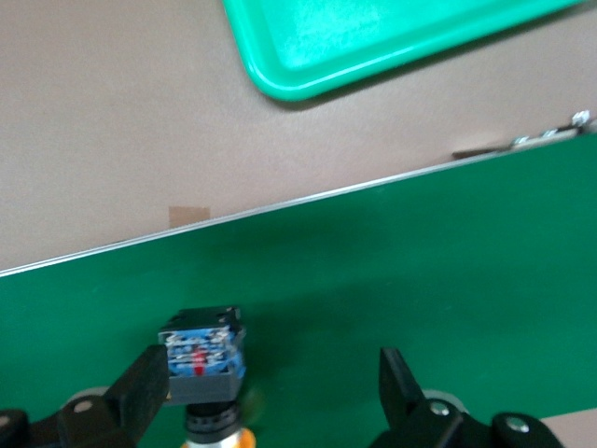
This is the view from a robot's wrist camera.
Need to know if the spot at pixel [334, 219] is further from the camera than the green tray at [373, 47]. Return a boolean.
False
Tell me how far into the scene the spot at pixel [461, 97] sits, measured from the camera. No need to be exact. Tell me briefly.
It's roughly 24 centimeters from the lens.
I'm trying to tell which is farther from the camera, the spot at pixel [469, 49] or the spot at pixel [361, 213]. Tell me briefly.
The spot at pixel [469, 49] is the farther one.
Say the depth of the spot at pixel [516, 315]. No need to be exact. Tell me briefly.
Its depth is about 19 centimeters.
How far does the camera sit from the spot at pixel [358, 176]? No need to be exact. Tell me briefly.
About 25 centimeters from the camera.
From this vantage point, how far off is the spot at pixel [184, 207]? No need to be exact. Tell me briefly.
Around 25 centimeters.
How far apart are the green tray at [373, 47] and the spot at pixel [469, 49] in real space, point to point? No need to be exact. Tell me briefly.
Close to 6 centimeters.
